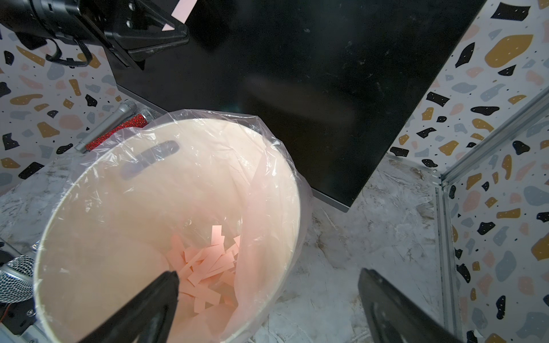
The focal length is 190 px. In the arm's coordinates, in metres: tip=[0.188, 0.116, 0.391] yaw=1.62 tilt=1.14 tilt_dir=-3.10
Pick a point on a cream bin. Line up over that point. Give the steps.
Cream bin: at (89, 177)
Spot straight below the gripper: (268, 301)
Error right in the picture ≈ -0.216 m
Error up in the picture ≈ 0.112 m
Picture right, in the arm's axes = (cos(yaw), sin(yaw)) = (cos(1.62), sin(1.62)) = (-0.049, 0.999)
Picture up, in the arm's axes = (-sin(yaw), cos(yaw)) = (-0.999, -0.049)
Move = error right × picture right + error up × picture up = -0.216 × (-0.049, 0.999) + 0.112 × (-0.999, -0.049) = (-0.101, -0.221) m
Goal = tip + move = (0.188, 0.116) + (-0.101, -0.221) = (0.087, -0.105) m
Distance to move = √((-0.101)² + (-0.221)²) = 0.243 m
Lined up already (within 0.02 m)? 0.243 ≥ 0.02, so no
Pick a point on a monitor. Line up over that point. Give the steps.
Monitor: at (296, 75)
Spot straight below the gripper: (268, 301)
Error right in the picture ≈ 0.030 m
Error up in the picture ≈ 0.225 m
Picture right, in the arm's axes = (cos(yaw), sin(yaw)) = (cos(1.62), sin(1.62)) = (-0.049, 0.999)
Picture up, in the arm's axes = (-sin(yaw), cos(yaw)) = (-0.999, -0.049)
Move = error right × picture right + error up × picture up = 0.030 × (-0.049, 0.999) + 0.225 × (-0.999, -0.049) = (-0.226, 0.019) m
Goal = tip + move = (0.188, 0.116) + (-0.226, 0.019) = (-0.038, 0.135) m
Distance to move = √((-0.226)² + 0.019²) = 0.227 m
Lined up already (within 0.02 m)? 0.227 ≥ 0.02, so no
